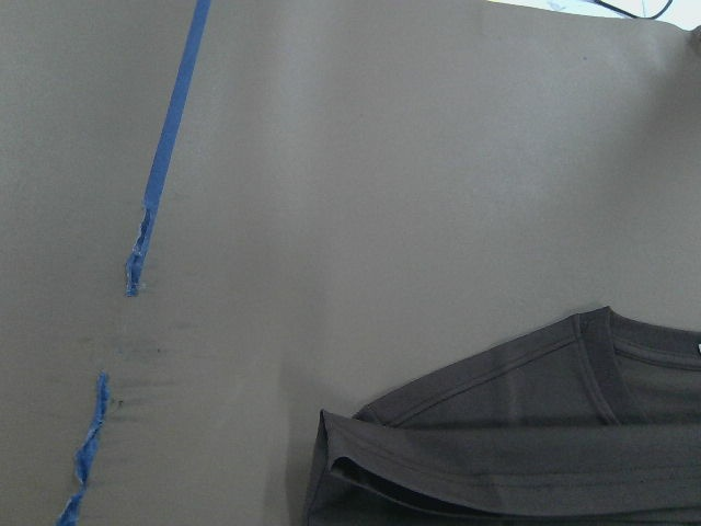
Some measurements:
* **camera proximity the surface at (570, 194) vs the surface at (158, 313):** the surface at (158, 313)
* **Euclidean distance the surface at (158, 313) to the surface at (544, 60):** 0.317 meters
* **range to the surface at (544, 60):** 0.371 meters
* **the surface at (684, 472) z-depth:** 0.282 meters
